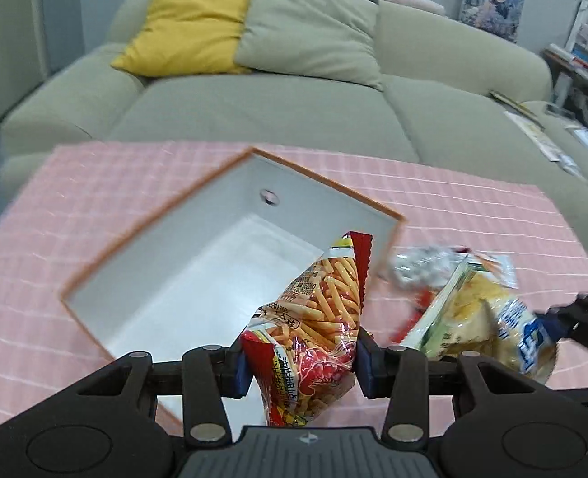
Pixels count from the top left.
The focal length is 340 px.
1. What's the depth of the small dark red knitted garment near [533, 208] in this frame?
I can't tell, because I don't see any small dark red knitted garment.
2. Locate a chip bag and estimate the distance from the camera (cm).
[487, 319], 16.9 centimeters
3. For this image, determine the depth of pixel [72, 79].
69.3 centimeters from the camera.
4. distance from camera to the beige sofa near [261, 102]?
It's about 74.8 centimeters away.
